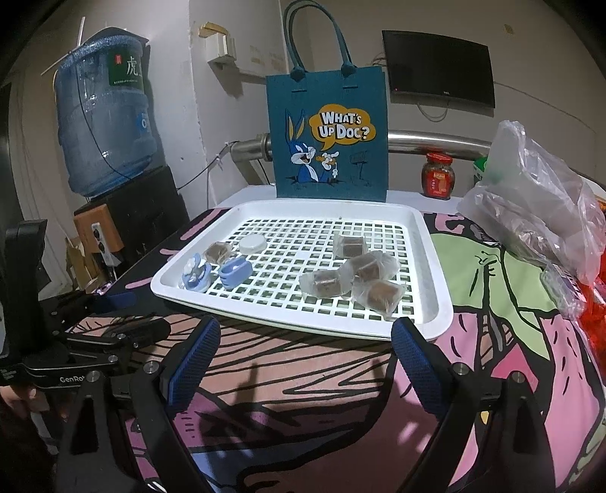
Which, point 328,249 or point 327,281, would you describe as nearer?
point 327,281

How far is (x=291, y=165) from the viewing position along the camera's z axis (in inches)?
19.81

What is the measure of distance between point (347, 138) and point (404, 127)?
47.05 inches

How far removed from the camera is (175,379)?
0.06m

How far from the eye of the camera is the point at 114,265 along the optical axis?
39.3 centimetres

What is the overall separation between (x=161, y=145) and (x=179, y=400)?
0.68m

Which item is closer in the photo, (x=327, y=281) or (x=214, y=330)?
(x=214, y=330)

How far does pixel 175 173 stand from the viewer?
558mm

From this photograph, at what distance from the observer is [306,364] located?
178 millimetres

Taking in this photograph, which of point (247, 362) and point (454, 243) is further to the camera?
point (454, 243)

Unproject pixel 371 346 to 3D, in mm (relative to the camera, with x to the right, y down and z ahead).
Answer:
(58, 80, 184)

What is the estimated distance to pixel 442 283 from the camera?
18.8 centimetres

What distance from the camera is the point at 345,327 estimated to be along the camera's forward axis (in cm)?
16.2

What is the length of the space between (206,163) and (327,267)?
45.0cm

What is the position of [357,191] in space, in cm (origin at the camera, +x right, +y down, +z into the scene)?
(11.5, -13.6, 48.1)

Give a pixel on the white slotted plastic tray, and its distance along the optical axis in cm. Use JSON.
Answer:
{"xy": [436, 303], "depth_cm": 17.3}

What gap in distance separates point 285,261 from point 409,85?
1.50 metres

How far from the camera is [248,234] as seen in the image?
1.174 ft
